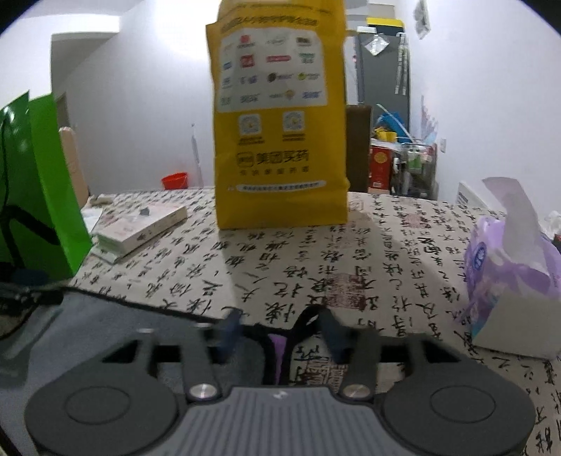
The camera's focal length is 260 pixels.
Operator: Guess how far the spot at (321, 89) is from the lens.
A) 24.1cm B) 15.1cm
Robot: A
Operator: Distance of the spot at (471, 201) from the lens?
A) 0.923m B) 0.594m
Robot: A
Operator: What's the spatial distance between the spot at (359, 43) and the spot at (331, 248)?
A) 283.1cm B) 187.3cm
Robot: A
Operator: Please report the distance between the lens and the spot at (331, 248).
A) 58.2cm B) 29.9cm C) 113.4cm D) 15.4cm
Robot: B
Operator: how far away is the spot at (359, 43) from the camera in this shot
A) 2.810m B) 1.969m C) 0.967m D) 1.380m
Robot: B
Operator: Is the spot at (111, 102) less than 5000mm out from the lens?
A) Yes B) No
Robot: A
